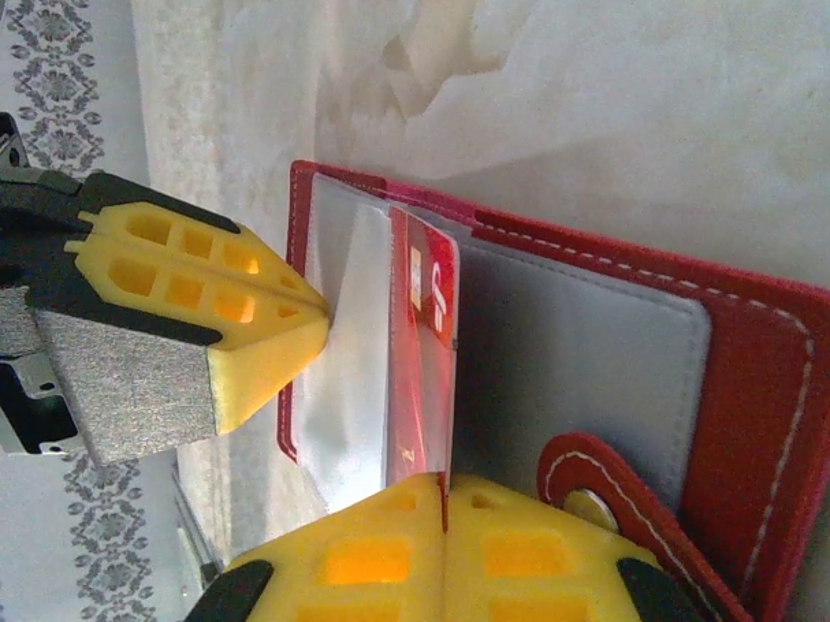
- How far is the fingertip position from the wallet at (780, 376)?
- I'd put it at 5.7 cm.
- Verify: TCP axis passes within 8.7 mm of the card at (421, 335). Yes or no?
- no
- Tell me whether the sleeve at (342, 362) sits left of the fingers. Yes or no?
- yes
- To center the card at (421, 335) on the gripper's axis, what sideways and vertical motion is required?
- It's 0.4 cm left and 2.1 cm up in the gripper's frame.
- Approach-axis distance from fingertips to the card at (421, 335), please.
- 2.2 cm along the approach axis.
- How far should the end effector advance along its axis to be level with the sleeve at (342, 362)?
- The sleeve at (342, 362) is 6.5 cm ahead.
